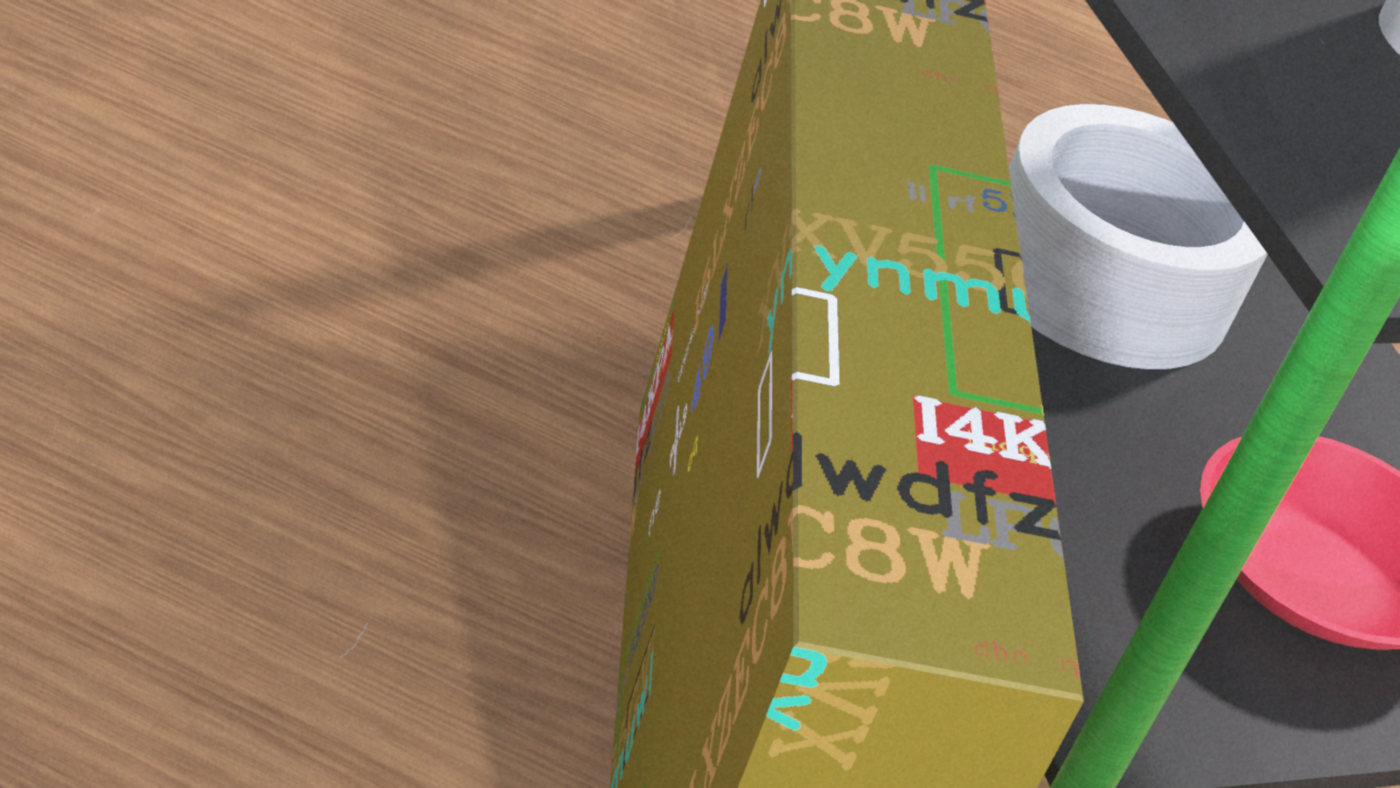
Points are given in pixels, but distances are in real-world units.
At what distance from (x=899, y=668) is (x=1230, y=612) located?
0.35 meters

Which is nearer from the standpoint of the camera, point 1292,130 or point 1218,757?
point 1292,130

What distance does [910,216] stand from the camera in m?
0.49

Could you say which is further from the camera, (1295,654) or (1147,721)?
(1295,654)

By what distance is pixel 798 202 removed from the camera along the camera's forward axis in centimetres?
48.5

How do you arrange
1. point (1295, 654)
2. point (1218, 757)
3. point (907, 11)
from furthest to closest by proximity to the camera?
point (1295, 654)
point (1218, 757)
point (907, 11)

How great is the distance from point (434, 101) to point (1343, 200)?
0.40m

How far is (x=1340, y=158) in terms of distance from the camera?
1.844 feet

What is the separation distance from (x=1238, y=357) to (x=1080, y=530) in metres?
0.14

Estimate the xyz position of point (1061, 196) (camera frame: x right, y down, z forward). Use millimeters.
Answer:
(132, -72, 778)

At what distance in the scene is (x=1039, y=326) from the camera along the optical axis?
79.4 centimetres

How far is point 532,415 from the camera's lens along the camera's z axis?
709mm

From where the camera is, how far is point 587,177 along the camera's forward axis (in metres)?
0.82

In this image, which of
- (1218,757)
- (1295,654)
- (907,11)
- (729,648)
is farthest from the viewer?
(1295,654)

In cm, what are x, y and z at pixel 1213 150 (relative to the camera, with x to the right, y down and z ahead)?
(13.4, -6.3, 55.5)

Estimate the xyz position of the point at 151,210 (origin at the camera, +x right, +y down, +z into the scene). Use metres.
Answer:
(-0.191, -0.064, 0.741)

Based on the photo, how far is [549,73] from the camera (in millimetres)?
865

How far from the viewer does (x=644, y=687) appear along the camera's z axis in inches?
22.41

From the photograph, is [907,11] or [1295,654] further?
[1295,654]

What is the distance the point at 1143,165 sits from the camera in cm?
83.8

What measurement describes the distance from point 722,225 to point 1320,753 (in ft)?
0.83

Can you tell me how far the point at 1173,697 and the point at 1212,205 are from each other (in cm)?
23.6

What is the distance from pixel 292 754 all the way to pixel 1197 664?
28.7cm
